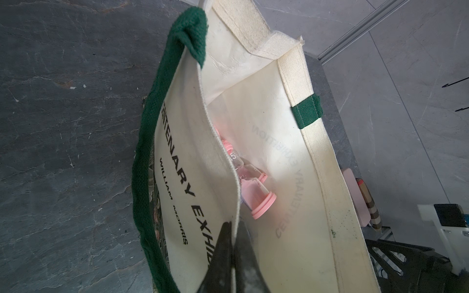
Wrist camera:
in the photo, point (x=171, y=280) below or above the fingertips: below
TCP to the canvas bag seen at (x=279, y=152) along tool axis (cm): 16.0
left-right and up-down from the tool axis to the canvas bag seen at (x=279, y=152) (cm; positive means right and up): [+7.1, -4.1]
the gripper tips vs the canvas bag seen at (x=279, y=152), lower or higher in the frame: lower
